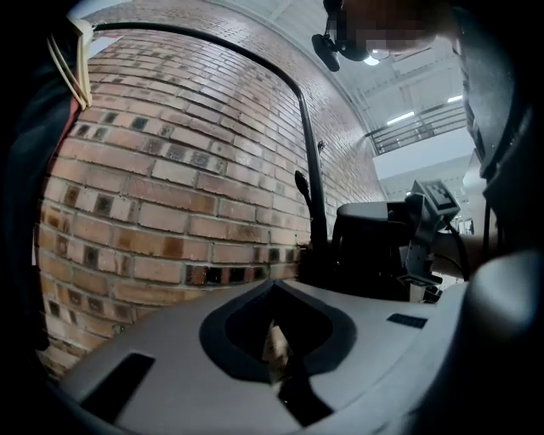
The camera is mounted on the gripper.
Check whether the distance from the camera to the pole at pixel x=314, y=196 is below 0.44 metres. yes
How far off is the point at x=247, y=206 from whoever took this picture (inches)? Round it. 16 inches
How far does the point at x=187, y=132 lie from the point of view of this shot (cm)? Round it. 30 centimetres
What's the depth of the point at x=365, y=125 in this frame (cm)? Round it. 322 centimetres
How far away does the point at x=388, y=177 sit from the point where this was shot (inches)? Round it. 95 inches
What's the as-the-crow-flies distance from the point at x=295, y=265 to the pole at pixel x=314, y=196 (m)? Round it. 0.35 metres
